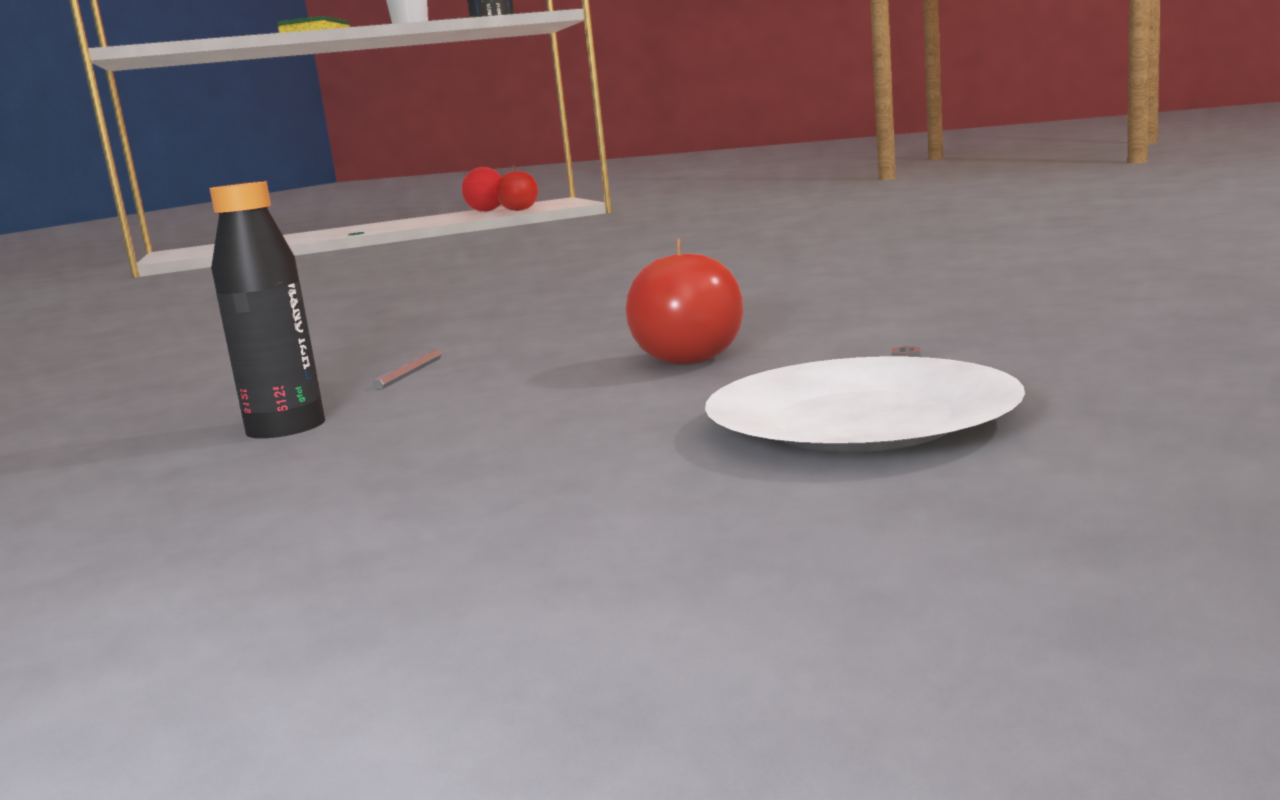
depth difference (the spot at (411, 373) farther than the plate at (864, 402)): 19.3 cm
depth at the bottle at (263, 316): 59.8 cm
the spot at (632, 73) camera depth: 359.3 cm
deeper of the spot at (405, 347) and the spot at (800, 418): the spot at (405, 347)
